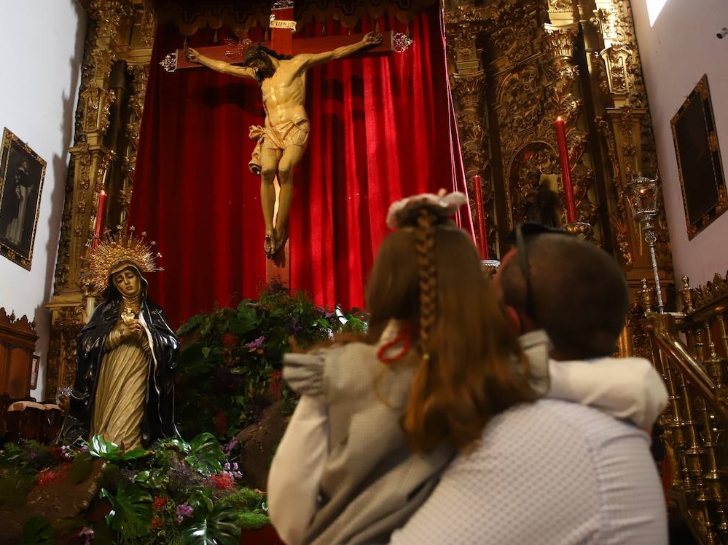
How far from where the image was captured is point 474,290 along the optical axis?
1157mm

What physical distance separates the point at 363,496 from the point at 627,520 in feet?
1.34

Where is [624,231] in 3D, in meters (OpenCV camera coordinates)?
(2.40, -0.38, 6.40)

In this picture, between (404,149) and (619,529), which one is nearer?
(619,529)

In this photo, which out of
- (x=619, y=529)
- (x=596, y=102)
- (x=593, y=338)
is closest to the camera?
(x=619, y=529)

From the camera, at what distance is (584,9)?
7.18 metres

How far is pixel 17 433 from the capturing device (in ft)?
20.4

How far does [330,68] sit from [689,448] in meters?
6.32

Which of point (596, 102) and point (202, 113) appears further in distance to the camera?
point (202, 113)

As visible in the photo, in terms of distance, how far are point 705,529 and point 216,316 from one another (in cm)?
348

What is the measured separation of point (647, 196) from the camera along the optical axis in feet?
11.8

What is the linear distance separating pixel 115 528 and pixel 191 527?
0.35m

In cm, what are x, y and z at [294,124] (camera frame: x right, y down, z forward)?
(-69, -148, 683)

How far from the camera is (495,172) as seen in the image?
24.5 feet

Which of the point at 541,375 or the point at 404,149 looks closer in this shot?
the point at 541,375

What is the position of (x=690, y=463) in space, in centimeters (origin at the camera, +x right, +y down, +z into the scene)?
(155, 91, 334)

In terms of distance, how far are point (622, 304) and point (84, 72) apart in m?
8.41

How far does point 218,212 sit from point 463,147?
2.83 meters

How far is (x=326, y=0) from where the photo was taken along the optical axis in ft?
28.2

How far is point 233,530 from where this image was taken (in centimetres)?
337

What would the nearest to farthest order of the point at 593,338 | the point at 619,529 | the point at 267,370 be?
1. the point at 619,529
2. the point at 593,338
3. the point at 267,370

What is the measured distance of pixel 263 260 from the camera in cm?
749

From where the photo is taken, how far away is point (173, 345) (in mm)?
4543
